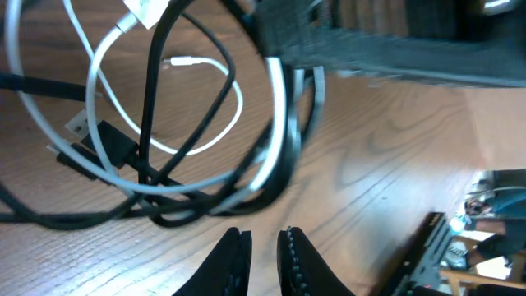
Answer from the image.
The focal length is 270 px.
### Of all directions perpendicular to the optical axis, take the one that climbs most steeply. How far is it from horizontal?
Approximately 36°.

